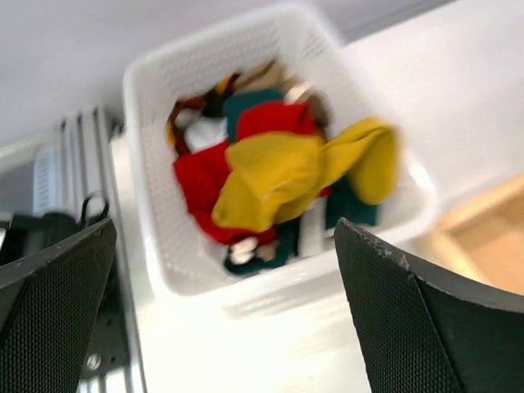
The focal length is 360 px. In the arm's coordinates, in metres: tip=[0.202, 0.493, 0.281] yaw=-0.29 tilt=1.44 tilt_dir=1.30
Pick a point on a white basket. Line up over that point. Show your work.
White basket: pixel (290, 32)
Going straight down, the gripper lands at: (279, 333)
Error right in the picture ≈ 0.051 m
Error up in the picture ≈ 0.366 m
Picture right, in the arm's axes = (cos(yaw), sin(yaw)) = (cos(-0.29), sin(-0.29)) = (0.958, -0.286)
Picture up, in the arm's axes = (-sin(yaw), cos(yaw)) = (0.286, 0.958)
Move = error right × picture right + error up × picture up = 0.051 × (0.958, -0.286) + 0.366 × (0.286, 0.958) = (0.154, 0.336) m
Goal = tip + move = (0.202, 0.493) + (0.154, 0.336) = (0.356, 0.829) m
Length of the move = √(0.154² + 0.336²) = 0.370 m
Lined up before moving (within 0.02 m)? 0.370 ≥ 0.02, so no
